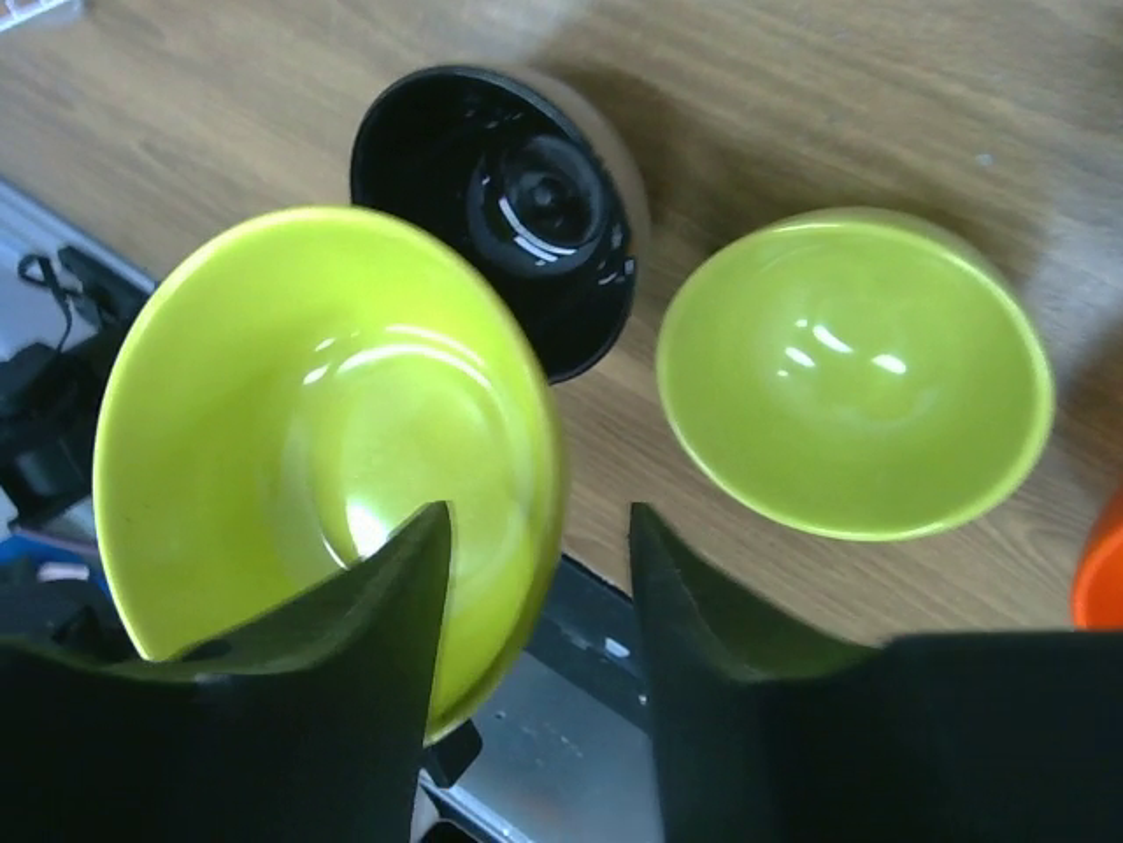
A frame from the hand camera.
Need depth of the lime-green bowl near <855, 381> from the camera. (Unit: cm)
It's 24 cm away.
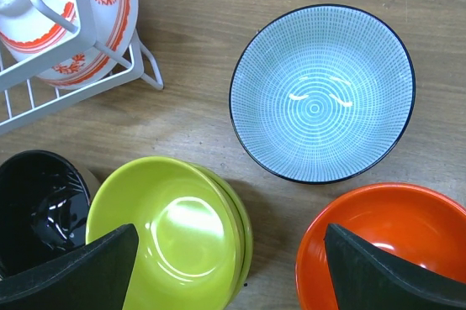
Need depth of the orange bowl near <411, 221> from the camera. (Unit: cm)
It's 21 cm away.
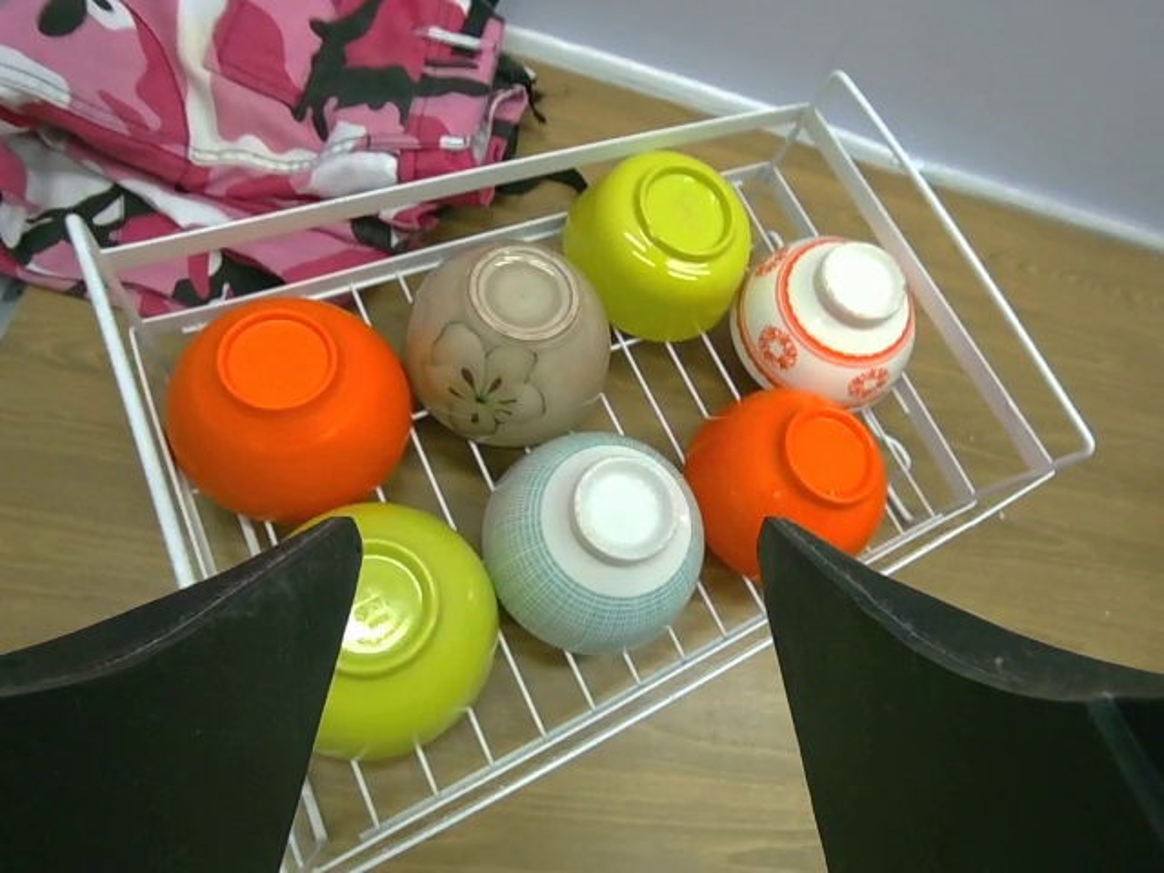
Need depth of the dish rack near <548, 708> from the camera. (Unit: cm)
It's 37 cm away.
